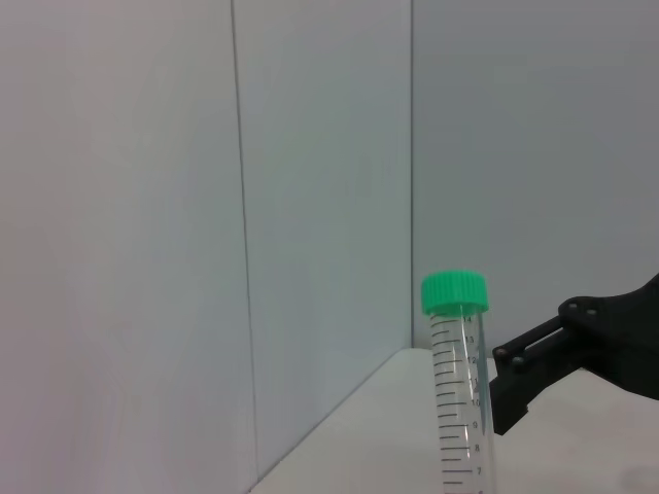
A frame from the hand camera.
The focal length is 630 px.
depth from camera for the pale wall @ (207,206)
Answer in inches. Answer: ~17.1 inches.
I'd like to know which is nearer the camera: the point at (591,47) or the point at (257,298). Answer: The point at (257,298).
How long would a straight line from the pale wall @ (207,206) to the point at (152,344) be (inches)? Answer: ~4.0 inches.
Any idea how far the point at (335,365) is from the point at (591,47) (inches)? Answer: ~17.3 inches.
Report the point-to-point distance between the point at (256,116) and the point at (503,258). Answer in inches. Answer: ~16.7 inches.
